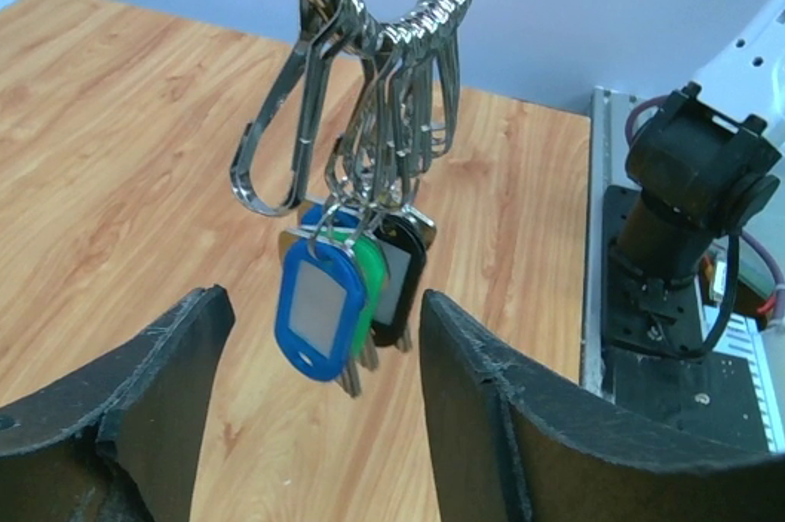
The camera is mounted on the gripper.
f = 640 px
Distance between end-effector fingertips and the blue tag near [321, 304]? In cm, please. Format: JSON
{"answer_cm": 0.4}
